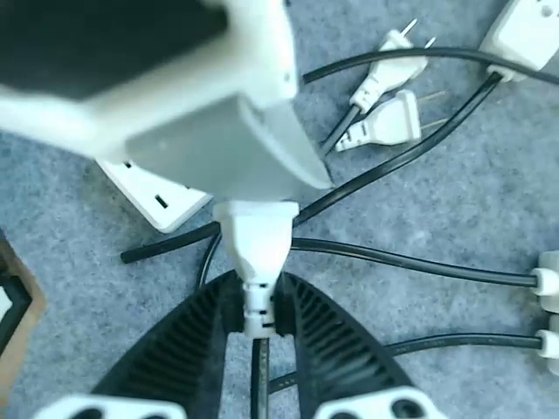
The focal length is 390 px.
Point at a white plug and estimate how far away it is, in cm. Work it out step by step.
Location: (255, 249)
Endpoints: (253, 338), (255, 202)
Span in the image = √((255 − 253)² + (338 − 202)²) = 136 px
Real span ≈ 4.0 cm
Distance = focal length × real span / span in the image = 390 × 4.0 / 136 = 11.5 cm
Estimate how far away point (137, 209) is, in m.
0.174
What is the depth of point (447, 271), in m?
0.177
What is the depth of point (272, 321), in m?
0.116
